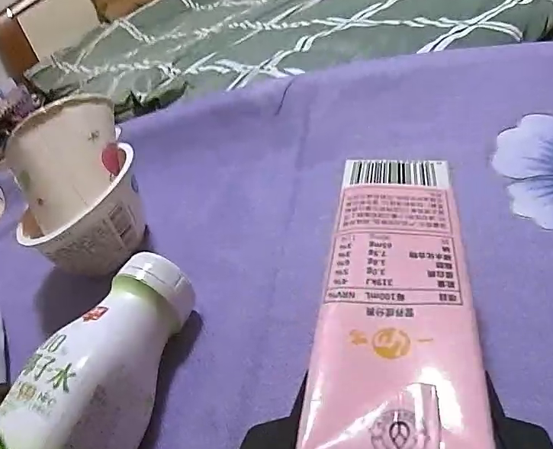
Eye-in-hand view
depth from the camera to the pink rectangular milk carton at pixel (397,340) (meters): 0.097
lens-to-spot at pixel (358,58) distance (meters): 0.811
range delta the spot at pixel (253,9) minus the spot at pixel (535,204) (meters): 1.276
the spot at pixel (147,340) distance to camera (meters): 0.190
